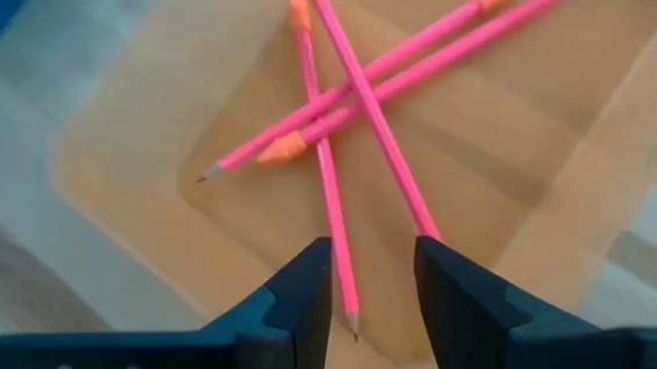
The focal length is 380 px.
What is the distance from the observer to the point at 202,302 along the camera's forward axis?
0.20 meters

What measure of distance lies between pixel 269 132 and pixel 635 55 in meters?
0.18

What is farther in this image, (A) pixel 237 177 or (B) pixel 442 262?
(A) pixel 237 177

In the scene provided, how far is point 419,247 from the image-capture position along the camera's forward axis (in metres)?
0.10

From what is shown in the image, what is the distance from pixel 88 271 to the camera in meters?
0.22

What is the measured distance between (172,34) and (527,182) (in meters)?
0.22

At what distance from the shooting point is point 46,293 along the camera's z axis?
0.732 feet

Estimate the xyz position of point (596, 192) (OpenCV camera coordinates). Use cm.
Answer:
(12.8, 0.4, 17.4)

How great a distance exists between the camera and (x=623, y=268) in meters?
0.17

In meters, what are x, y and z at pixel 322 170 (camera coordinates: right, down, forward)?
(-0.003, -0.007, 0.192)

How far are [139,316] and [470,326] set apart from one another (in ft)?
0.64

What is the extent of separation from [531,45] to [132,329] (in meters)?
0.26

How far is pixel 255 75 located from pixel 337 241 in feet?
0.34

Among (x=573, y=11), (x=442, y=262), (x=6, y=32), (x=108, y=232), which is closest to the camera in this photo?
(x=442, y=262)

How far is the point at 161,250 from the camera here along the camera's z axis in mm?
213

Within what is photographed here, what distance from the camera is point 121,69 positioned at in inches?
9.30

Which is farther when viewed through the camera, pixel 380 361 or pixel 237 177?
pixel 237 177

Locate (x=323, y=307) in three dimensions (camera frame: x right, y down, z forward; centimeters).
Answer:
(-0.1, 2.7, 8.3)

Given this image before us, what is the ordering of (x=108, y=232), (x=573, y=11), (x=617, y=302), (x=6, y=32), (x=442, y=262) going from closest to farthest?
(x=442, y=262) < (x=617, y=302) < (x=573, y=11) < (x=108, y=232) < (x=6, y=32)

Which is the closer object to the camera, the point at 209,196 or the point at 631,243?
the point at 631,243

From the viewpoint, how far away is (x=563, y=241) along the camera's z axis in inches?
6.86

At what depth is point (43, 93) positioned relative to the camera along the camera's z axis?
24.5 centimetres

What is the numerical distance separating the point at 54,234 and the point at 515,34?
28.1 centimetres
